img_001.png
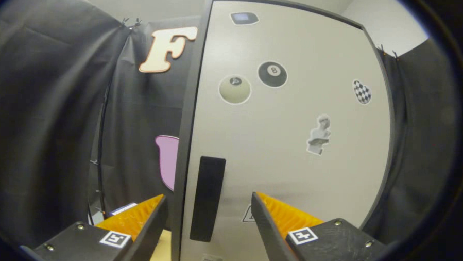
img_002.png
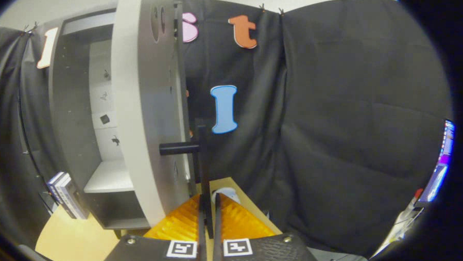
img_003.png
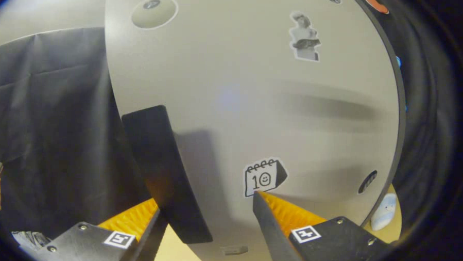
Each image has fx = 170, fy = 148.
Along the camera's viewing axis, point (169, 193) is eleven centimetres out.
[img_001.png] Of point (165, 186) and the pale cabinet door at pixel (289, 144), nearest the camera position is the pale cabinet door at pixel (289, 144).
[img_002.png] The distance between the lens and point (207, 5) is sixty-nine centimetres.
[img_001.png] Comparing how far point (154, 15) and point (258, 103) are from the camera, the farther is point (154, 15).
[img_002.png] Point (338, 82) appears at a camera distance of sixty-seven centimetres.
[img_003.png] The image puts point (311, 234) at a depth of seven centimetres.
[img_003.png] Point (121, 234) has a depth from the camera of six centimetres.
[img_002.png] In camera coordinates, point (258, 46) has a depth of eighty-six centimetres.
